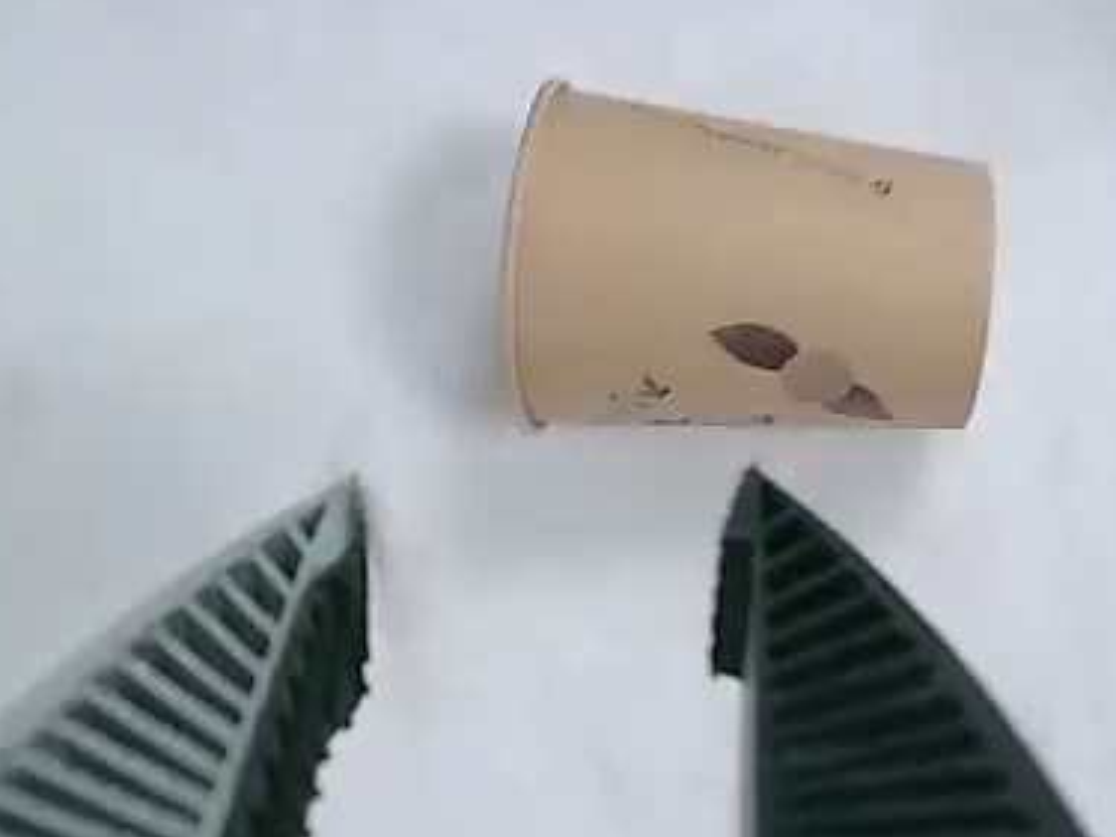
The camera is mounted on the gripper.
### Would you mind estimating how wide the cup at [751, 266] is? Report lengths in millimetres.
54mm

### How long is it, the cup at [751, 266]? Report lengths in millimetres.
81mm

